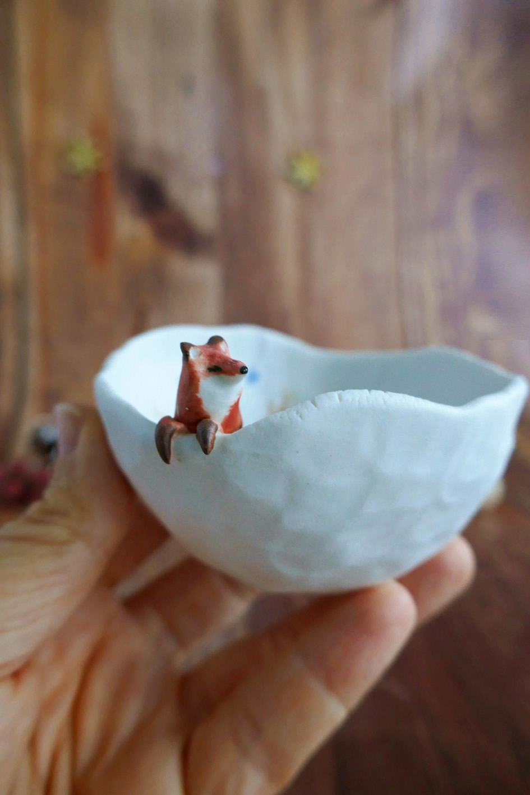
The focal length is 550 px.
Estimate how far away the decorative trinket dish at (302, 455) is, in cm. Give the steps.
Edge pixels: (94, 398), (515, 445)
Actual span ~ 9.5 cm
Apparent span = sqrt((515 - 94)**2 + (445 - 398)**2) = 424 px
Distance from the camera = focal length * actual span / apparent span = 550 * 9.5 / 424 = 12.3 cm
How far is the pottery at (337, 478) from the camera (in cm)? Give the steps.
Edge pixels: (93, 396), (515, 443)
Actual span ~ 9.5 cm
Apparent span = sqrt((515 - 93)**2 + (443 - 396)**2) = 425 px
Distance from the camera = focal length * actual span / apparent span = 550 * 9.5 / 425 = 12.3 cm
